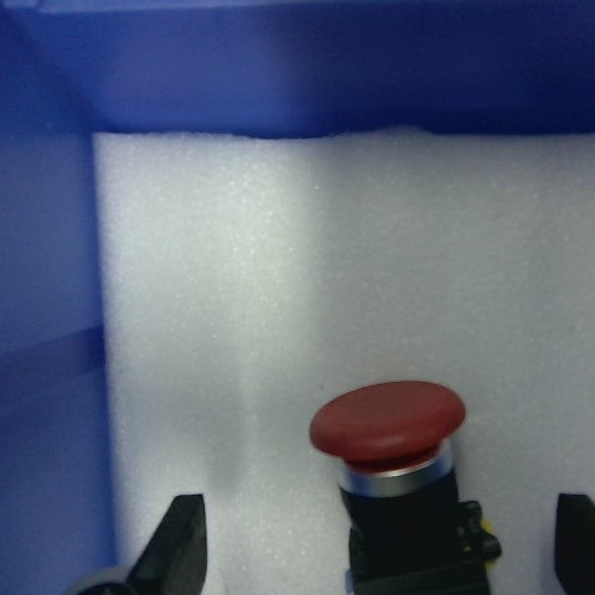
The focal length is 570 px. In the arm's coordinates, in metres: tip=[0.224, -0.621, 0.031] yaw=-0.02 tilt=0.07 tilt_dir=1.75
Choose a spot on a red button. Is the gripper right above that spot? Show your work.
Red button: at (392, 424)
Going straight down, the gripper lands at: (386, 505)
Error right in the picture ≈ -0.001 m
Error up in the picture ≈ 0.030 m
Picture right, in the arm's axes = (cos(yaw), sin(yaw)) = (cos(-0.02), sin(-0.02)) = (1.000, -0.020)
Picture up, in the arm's axes = (-sin(yaw), cos(yaw)) = (0.020, 1.000)
Move = error right * picture right + error up * picture up = -0.001 * (1.000, -0.020) + 0.030 * (0.020, 1.000) = (0.000, 0.030) m
Goal = tip + move = (0.224, -0.621) + (0.000, 0.030) = (0.224, -0.591) m
Distance to move = sqrt(0.000^2 + 0.030^2) = 0.030 m
Lined up (within 0.02 m)? 0.030 >= 0.02, so no
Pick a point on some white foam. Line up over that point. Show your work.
White foam: at (538, 275)
Going straight down, the gripper lands at: (386, 505)
Error right in the picture ≈ 0.043 m
Error up in the picture ≈ 0.063 m
Picture right, in the arm's axes = (cos(yaw), sin(yaw)) = (cos(-0.02), sin(-0.02)) = (1.000, -0.020)
Picture up, in the arm's axes = (-sin(yaw), cos(yaw)) = (0.020, 1.000)
Move = error right * picture right + error up * picture up = 0.043 * (1.000, -0.020) + 0.063 * (0.020, 1.000) = (0.044, 0.062) m
Goal = tip + move = (0.224, -0.621) + (0.044, 0.062) = (0.268, -0.559) m
Distance to move = sqrt(0.044^2 + 0.062^2) = 0.076 m
Lined up before moving (within 0.02 m)? 0.076 >= 0.02, so no
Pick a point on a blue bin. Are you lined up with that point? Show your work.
Blue bin: at (42, 73)
Going straight down, the gripper lands at: (386, 505)
Error right in the picture ≈ -0.079 m
Error up in the picture ≈ 0.111 m
Picture right, in the arm's axes = (cos(yaw), sin(yaw)) = (cos(-0.02), sin(-0.02)) = (1.000, -0.020)
Picture up, in the arm's axes = (-sin(yaw), cos(yaw)) = (0.020, 1.000)
Move = error right * picture right + error up * picture up = -0.079 * (1.000, -0.020) + 0.111 * (0.020, 1.000) = (-0.077, 0.113) m
Goal = tip + move = (0.224, -0.621) + (-0.077, 0.113) = (0.147, -0.508) m
Distance to move = sqrt((-0.077)^2 + 0.113^2) = 0.137 m
Lined up (within 0.02 m)? 0.137 >= 0.02, so no
